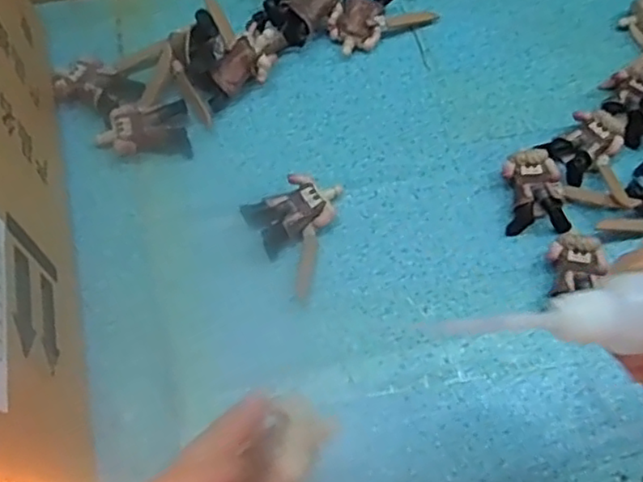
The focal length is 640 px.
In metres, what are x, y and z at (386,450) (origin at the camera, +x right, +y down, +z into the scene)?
(0.034, 0.110, 0.336)

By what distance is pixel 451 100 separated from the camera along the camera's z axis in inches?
17.56

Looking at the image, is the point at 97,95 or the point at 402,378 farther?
the point at 97,95

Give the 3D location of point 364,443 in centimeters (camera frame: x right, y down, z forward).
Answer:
(2.2, 10.7, 33.8)

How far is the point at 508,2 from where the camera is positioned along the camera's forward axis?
19.56 inches

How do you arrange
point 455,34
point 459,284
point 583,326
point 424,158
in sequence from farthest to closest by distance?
point 455,34, point 424,158, point 459,284, point 583,326

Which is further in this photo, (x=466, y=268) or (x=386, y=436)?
(x=466, y=268)

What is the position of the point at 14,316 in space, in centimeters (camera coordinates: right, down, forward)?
(-12.2, 3.0, 25.6)

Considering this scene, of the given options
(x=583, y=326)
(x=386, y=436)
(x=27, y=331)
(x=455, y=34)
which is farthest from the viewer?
(x=455, y=34)

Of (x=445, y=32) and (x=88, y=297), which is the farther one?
(x=445, y=32)

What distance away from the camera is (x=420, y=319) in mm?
369

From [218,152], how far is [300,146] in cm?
5.4

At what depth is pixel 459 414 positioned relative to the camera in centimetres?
34.5

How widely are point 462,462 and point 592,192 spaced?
18.7 centimetres

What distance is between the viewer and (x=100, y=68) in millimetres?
427

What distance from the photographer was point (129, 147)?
39.9 centimetres

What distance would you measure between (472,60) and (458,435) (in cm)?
26.7

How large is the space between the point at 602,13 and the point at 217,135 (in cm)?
31.0

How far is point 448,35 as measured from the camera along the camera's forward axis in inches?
18.61

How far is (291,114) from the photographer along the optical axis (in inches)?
17.11

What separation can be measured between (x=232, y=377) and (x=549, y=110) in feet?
0.92

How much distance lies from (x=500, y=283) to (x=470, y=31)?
8.06 inches

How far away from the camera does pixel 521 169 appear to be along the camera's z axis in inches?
15.79
